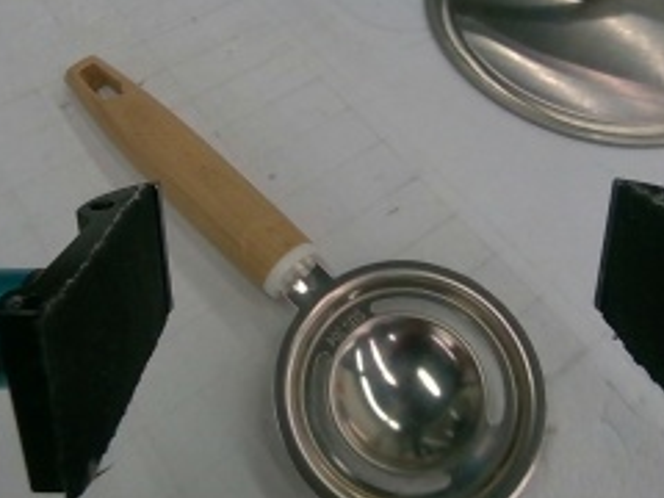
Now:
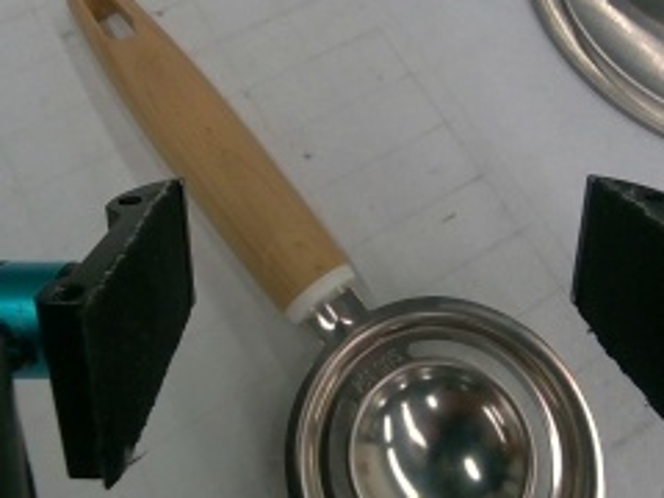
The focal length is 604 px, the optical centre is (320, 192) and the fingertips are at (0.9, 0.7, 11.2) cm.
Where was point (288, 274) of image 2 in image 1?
[262, 252]
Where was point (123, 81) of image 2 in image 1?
[115, 128]
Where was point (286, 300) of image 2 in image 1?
[262, 274]
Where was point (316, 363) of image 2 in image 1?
[292, 326]
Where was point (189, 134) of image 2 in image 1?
[172, 158]
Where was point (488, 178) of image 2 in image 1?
[422, 178]
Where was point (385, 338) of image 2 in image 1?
[350, 303]
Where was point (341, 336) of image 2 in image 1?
[312, 300]
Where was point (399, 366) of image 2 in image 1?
[364, 322]
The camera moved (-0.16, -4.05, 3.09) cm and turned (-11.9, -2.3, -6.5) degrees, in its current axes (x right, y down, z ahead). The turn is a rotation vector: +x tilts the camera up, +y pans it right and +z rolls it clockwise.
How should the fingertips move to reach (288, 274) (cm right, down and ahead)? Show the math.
Same point in image 1: (262, 252)
Lens distortion: small
Corrected for the turn = (262, 252) rotated by (11.9, 2.3, 6.5) degrees = (287, 121)
Shift in y = 121 - 274 = -153 px
Pixels from centre = 121 - 192 = -71 px
Depth = (focal length * move down - pixels from centre * move ahead) / shift = (604 * (-4.05) - (-71) * 3.09) / (-153) = (-2446.2 - (-219.39)) / (-153) = -2226.81 / (-153) = 14.6 cm
Right of the camera = (x - centre x) * depth / focal length = (288 - 320) * 14.6 / 604 = -0.8 cm
Down from the camera = (y - centre y) * depth / focal length = (274 - 192) * 14.6 / 604 = 2.0 cm
From the fingertips = (right, down, depth) - fingertips = (-0.8, 2.0, 14.6) - (0.9, 0.7, 11.2) = (-1.7, 1.3, 3.4) cm
If I closed now, would that point be between the fingertips? no
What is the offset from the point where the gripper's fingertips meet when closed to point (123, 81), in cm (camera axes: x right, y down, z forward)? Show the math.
Same point in image 1: (115, 128)
Lens distortion: small
Corrected for the turn = (115, 128) rotated by (11.9, 2.3, 6.5) degrees = (149, -25)
Shift in y = -25 - 81 = -106 px
Pixels from centre = -25 - 192 = -217 px
Depth = (focal length * move down - pixels from centre * move ahead) / shift = (604 * (-4.05) - (-217) * 3.09) / (-106) = (-2446.2 - (-670.53)) / (-106) = -1775.67 / (-106) = 16.8 cm
Right of the camera = (x - centre x) * depth / focal length = (123 - 320) * 16.8 / 604 = -5.5 cm
Down from the camera = (y - centre y) * depth / focal length = (81 - 192) * 16.8 / 604 = -3.1 cm
From the fingertips = (right, down, depth) - fingertips = (-5.5, -3.1, 16.8) - (0.9, 0.7, 11.2) = (-6.4, -3.8, 5.6) cm
If I closed now, would that point be between the fingertips? no
